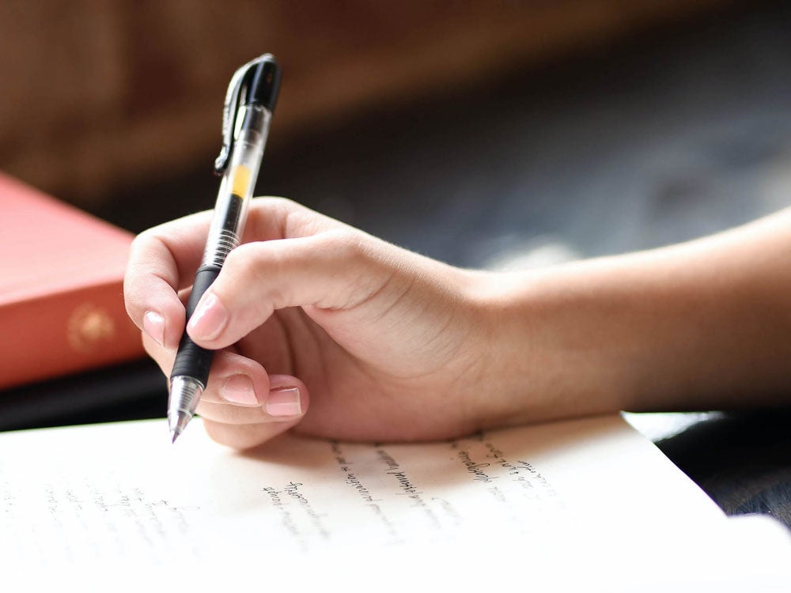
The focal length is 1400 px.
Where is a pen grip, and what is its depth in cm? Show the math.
Location: (189, 349)
Opposite edges: (189, 375), (205, 266)
Apparent span = √((205 − 189)² + (375 − 266)²) = 110 px
Real span ≈ 3.6 cm
Depth = focal length × real span / apparent span = 1400 × 3.6 / 110 = 45.8 cm
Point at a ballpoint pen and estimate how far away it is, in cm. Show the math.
Location: (228, 215)
Opposite edges: (174, 440), (266, 54)
Apparent span = √((266 − 174)² + (440 − 54)²) = 397 px
Real span ≈ 14.1 cm
Depth = focal length × real span / apparent span = 1400 × 14.1 / 397 = 49.7 cm
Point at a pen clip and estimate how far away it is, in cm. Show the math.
Location: (233, 109)
Opposite edges: (216, 172), (251, 60)
Apparent span = √((251 − 216)² + (172 − 60)²) = 117 px
Real span ≈ 4.3 cm
Depth = focal length × real span / apparent span = 1400 × 4.3 / 117 = 51.5 cm
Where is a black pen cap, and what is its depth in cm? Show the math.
Location: (264, 83)
Opposite edges: (259, 104), (270, 54)
Apparent span = √((270 − 259)² + (104 − 54)²) = 51 px
Real span ≈ 1.9 cm
Depth = focal length × real span / apparent span = 1400 × 1.9 / 51 = 52.2 cm
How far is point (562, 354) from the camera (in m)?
0.515
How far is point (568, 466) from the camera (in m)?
0.462
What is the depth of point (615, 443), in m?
0.474
